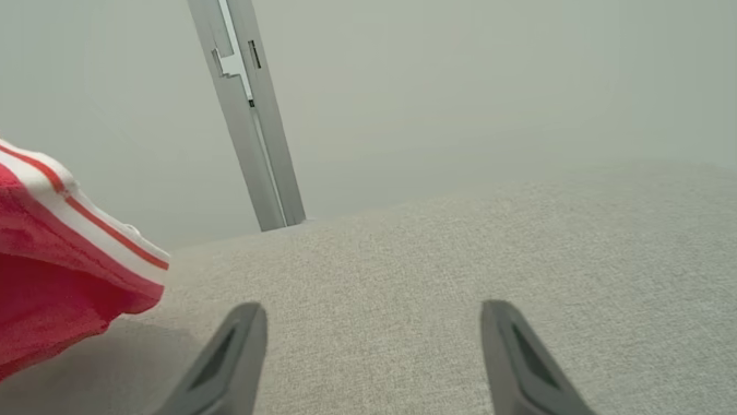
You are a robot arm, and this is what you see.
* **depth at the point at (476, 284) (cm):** 34.6
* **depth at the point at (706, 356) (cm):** 26.4
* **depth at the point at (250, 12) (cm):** 66.7
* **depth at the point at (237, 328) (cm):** 9.8
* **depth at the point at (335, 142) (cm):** 74.6
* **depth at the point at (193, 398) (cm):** 8.0
